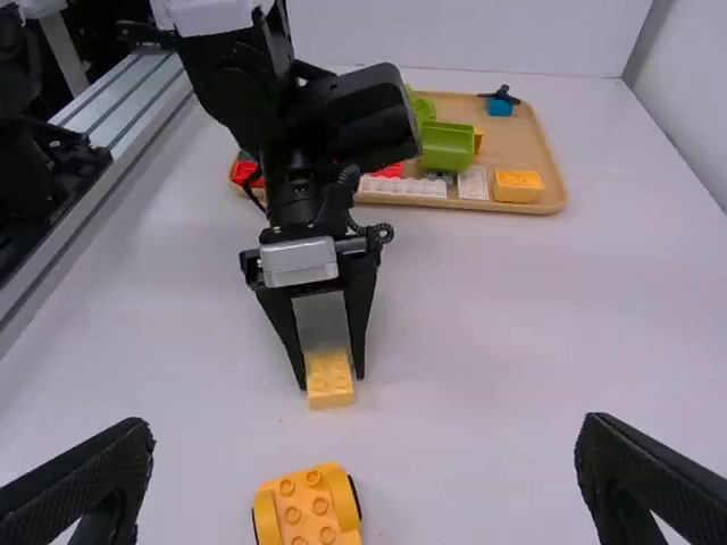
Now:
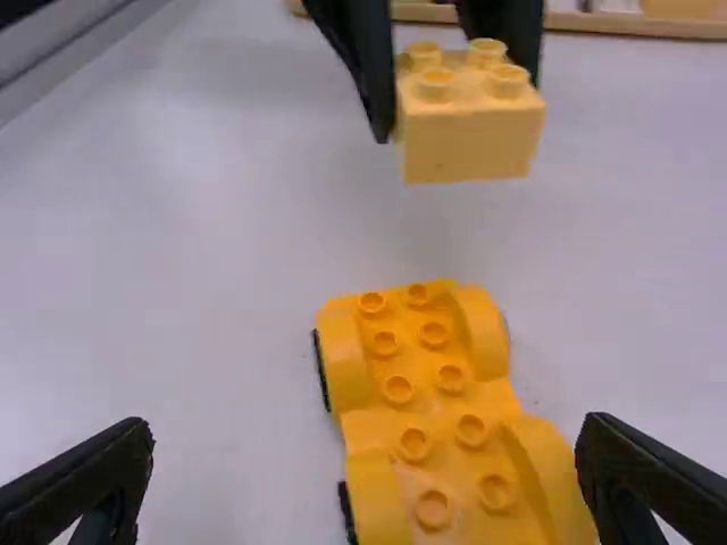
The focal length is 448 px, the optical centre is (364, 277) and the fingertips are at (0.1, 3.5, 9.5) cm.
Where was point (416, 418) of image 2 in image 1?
out of view
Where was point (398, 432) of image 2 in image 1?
out of view
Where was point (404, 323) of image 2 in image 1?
[304, 499]
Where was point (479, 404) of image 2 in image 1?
out of view
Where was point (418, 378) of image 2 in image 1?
[309, 536]
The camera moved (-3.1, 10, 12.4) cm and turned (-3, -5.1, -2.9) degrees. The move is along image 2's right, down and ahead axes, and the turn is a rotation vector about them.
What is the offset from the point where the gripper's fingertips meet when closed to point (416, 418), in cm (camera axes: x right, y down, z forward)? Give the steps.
Same point in image 1: out of view, so can't triangulate
Estimated depth ≈ 12.6 cm
Right of the camera = (x - centre x) × depth / focal length = (416 - 364) × 12.6 / 448 = 1.5 cm
Down from the camera = (y - centre y) × depth / focal length = (418 - 277) × 12.6 / 448 = 4.0 cm
Offset = (right, down, depth) - fingertips = (1.5, 4.0, 12.6) - (0.1, 3.5, 9.5) = (1.4, 0.5, 3.1) cm
Between the fingers? no
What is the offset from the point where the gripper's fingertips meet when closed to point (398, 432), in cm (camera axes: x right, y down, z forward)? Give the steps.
Same point in image 1: out of view, so can't triangulate
Estimated depth ≈ 12.3 cm
Right of the camera = (x - centre x) × depth / focal length = (398 - 364) × 12.3 / 448 = 0.9 cm
Down from the camera = (y - centre y) × depth / focal length = (432 - 277) × 12.3 / 448 = 4.3 cm
Offset = (right, down, depth) - fingertips = (0.9, 4.3, 12.3) - (0.1, 3.5, 9.5) = (0.8, 0.8, 2.8) cm
Between the fingers? no
